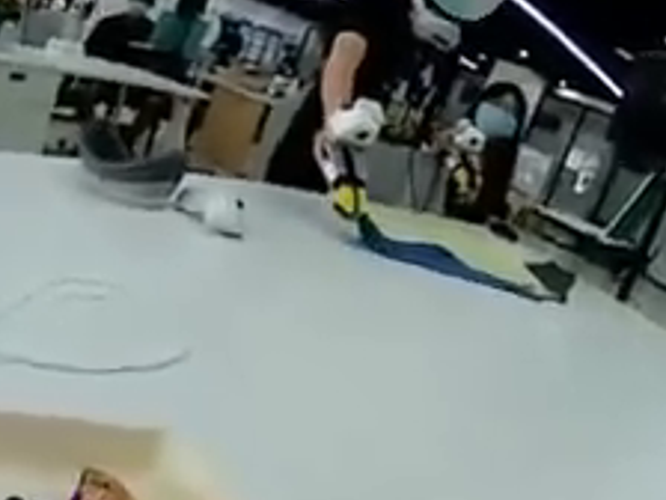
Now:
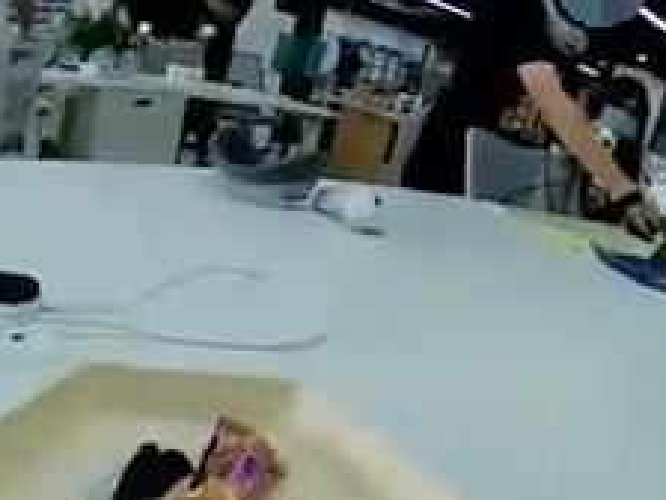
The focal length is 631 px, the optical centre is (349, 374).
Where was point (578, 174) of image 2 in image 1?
[444, 171]
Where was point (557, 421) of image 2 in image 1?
[411, 451]
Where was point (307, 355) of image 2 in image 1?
[162, 376]
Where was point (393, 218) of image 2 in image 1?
[255, 222]
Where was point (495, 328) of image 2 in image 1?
[352, 348]
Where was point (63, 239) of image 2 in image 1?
out of view
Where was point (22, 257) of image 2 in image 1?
out of view
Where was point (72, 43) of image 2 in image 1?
out of view
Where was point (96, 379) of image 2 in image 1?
out of view
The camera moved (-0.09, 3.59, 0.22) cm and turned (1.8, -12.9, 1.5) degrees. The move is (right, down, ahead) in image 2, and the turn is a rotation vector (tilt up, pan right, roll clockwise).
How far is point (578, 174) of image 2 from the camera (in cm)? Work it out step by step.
In image 1: (444, 171)
Lens distortion: too large to triangulate
Depth by eye: about 160.2 cm
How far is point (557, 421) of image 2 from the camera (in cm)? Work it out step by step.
In image 1: (411, 451)
Lens distortion: too large to triangulate
Depth by eye: about 44.9 cm
